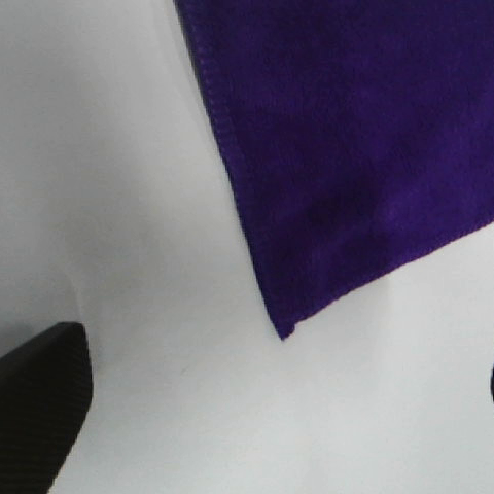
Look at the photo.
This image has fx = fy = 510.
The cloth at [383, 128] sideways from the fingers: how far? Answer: 1.2 in to the right
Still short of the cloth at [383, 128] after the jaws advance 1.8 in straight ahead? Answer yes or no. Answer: Yes
